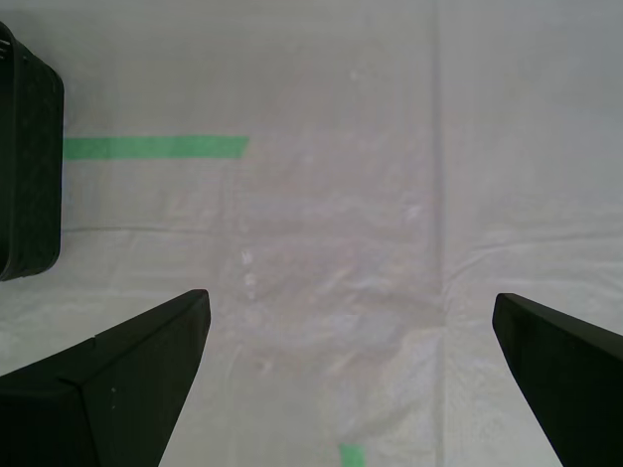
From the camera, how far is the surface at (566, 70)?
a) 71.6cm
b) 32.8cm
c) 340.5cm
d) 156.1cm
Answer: b) 32.8cm
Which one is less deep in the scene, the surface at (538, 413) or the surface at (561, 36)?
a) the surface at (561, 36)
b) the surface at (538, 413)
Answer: b) the surface at (538, 413)
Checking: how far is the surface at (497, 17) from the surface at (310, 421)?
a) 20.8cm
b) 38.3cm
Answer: b) 38.3cm
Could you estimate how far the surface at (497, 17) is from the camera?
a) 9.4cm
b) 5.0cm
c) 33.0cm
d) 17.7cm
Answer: c) 33.0cm
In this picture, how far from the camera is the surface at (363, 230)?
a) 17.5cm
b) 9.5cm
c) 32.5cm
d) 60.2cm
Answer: c) 32.5cm
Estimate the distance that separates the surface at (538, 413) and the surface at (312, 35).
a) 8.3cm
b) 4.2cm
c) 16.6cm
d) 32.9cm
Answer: d) 32.9cm
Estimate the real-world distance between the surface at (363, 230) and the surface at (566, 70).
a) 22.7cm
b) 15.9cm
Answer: a) 22.7cm
